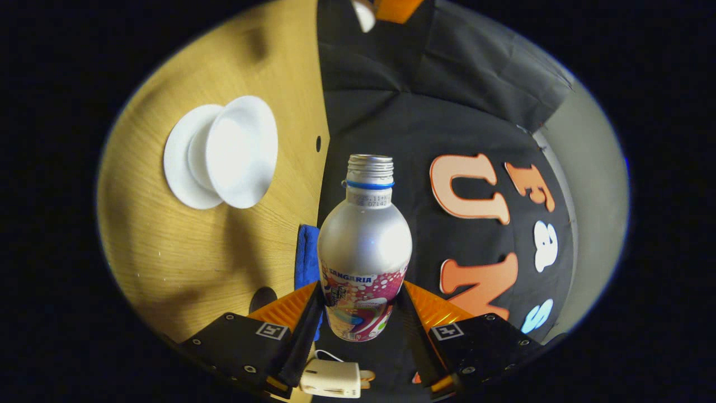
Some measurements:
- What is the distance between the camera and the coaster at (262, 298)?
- 0.187 m
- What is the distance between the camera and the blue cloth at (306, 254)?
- 0.365 m
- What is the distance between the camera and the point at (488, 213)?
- 0.502 m
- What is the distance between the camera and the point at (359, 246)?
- 0.091 m
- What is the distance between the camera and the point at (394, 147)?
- 0.618 m
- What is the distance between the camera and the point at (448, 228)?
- 0.498 m
